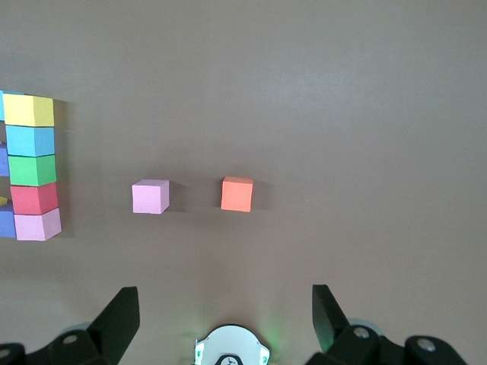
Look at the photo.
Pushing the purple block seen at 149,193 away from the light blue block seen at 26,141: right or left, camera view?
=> right
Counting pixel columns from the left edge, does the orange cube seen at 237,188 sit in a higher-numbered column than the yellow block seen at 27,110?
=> yes
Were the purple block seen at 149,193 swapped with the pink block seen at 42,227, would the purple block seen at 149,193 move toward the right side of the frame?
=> no
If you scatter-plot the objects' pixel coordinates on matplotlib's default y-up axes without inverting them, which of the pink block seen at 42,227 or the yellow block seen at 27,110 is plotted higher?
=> the pink block
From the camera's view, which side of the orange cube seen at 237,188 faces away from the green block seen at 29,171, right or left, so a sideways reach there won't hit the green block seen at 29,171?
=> right
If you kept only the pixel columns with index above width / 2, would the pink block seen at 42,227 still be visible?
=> no
